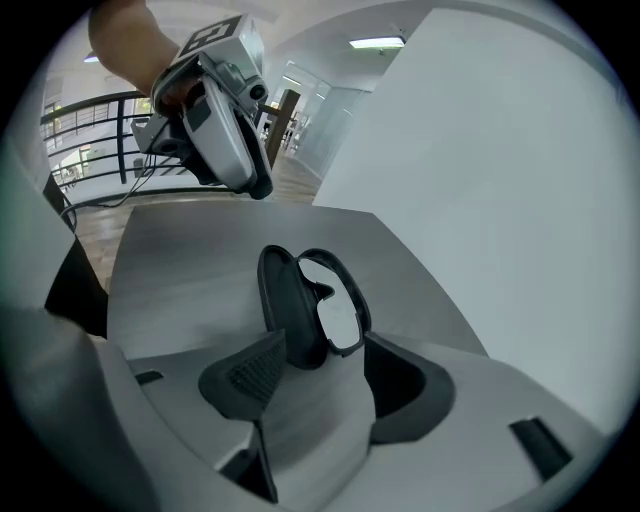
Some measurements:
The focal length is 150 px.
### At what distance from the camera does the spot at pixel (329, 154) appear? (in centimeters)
315.5

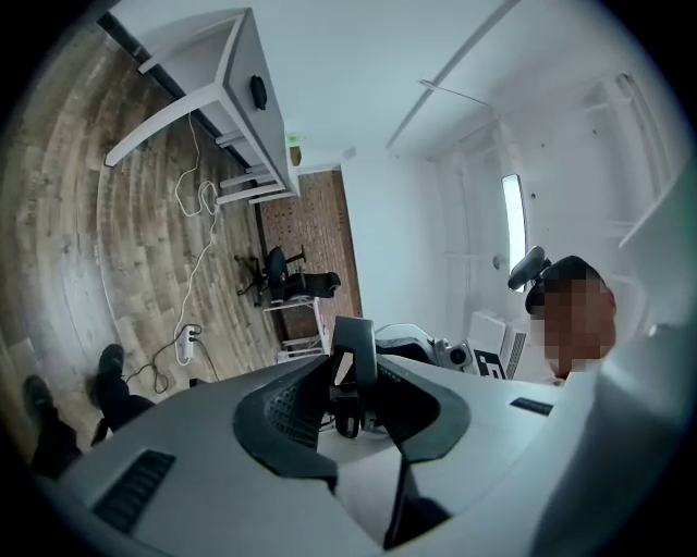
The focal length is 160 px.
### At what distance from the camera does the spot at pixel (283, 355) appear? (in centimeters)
230.1

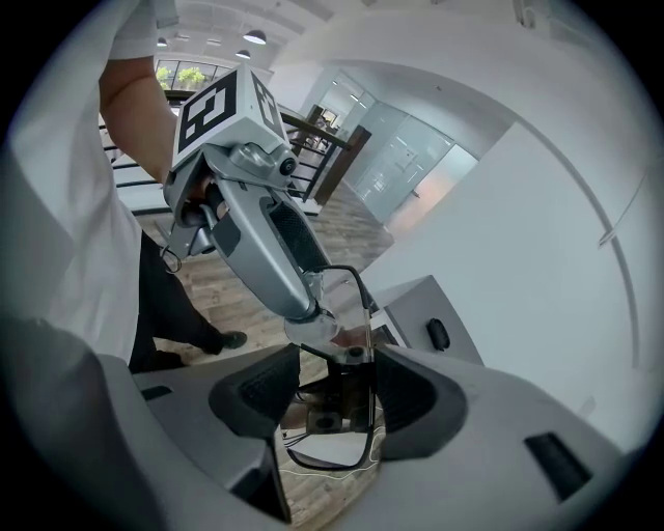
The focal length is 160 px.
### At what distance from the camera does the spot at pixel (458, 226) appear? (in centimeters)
96.8

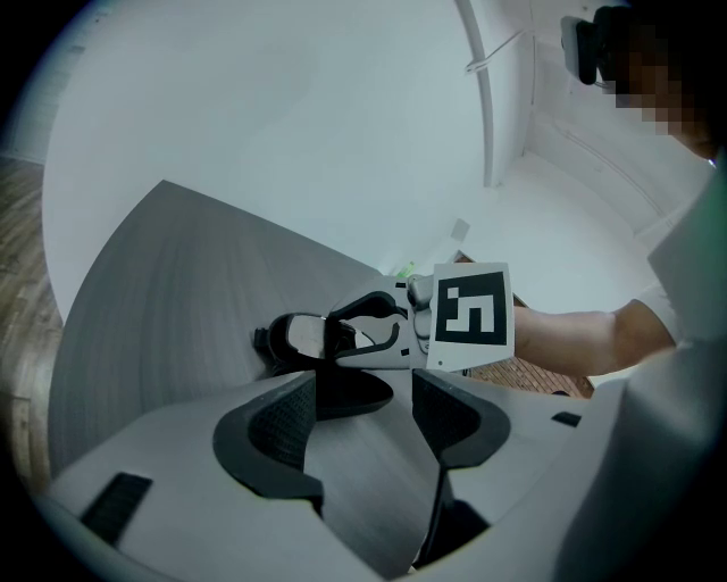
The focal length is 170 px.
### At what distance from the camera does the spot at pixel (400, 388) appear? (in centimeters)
27.6

